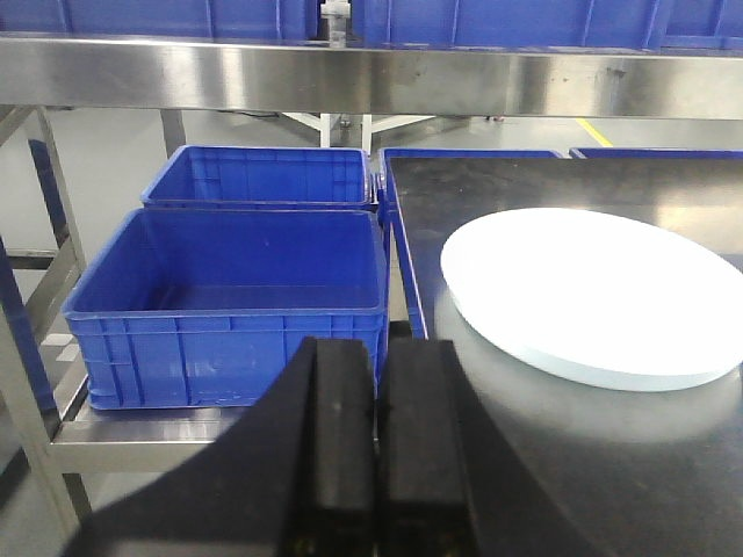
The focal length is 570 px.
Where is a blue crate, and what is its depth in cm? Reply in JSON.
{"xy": [228, 331], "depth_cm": 77.0}
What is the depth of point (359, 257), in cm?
114.6
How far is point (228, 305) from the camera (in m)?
1.12
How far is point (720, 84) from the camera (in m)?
0.59
